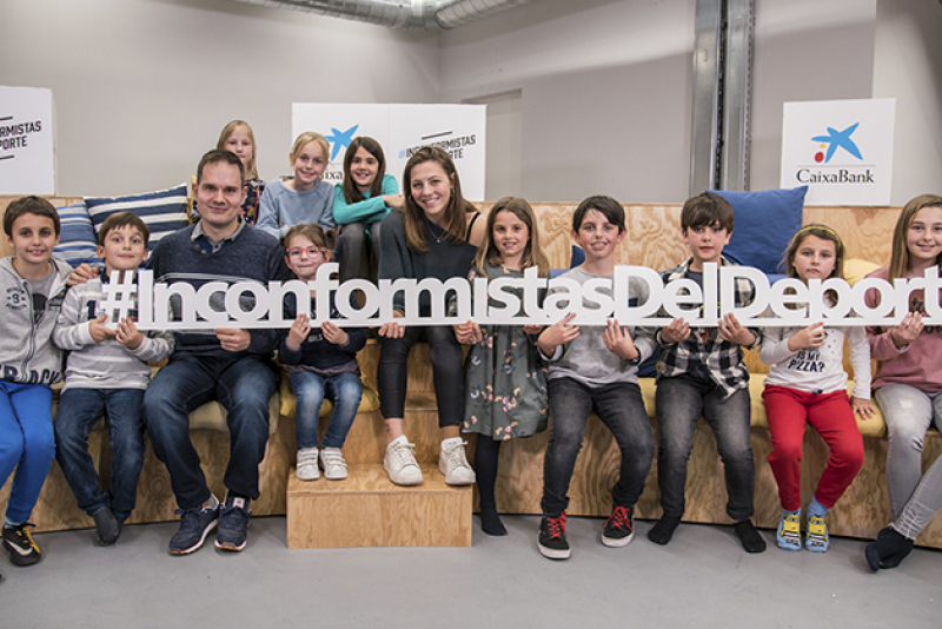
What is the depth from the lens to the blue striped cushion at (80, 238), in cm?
255.5
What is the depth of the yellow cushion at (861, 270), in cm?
251.8
